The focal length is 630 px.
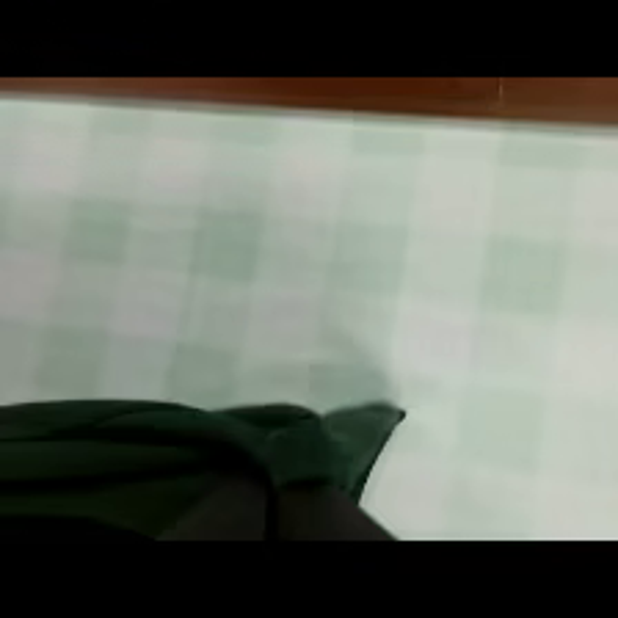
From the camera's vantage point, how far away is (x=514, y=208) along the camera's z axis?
0.325 metres

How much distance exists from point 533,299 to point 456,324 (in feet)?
0.129

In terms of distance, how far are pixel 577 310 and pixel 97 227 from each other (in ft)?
0.857

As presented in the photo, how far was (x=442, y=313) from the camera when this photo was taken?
0.324 meters

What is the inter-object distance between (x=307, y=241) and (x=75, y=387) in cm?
15.3

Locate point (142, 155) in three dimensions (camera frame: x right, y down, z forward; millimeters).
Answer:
(-73, -110, 368)

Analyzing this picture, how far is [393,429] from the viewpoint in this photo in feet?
1.057

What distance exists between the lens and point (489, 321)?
0.319 m

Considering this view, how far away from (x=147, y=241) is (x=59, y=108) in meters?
0.102

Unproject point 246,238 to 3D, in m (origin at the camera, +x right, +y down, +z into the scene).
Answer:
(-0.012, -0.058, 0.349)

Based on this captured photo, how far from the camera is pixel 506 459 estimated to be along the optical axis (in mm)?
308

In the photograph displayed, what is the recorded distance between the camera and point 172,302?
1.149 ft

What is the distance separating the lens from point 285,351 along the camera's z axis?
335mm

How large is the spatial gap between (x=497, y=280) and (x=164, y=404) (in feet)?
0.612

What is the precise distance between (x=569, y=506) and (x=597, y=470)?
0.070ft

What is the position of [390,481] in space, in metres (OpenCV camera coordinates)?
(0.061, 0.069, 0.318)

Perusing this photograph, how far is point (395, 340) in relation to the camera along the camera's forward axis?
1.068 ft

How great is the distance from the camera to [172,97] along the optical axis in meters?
0.367
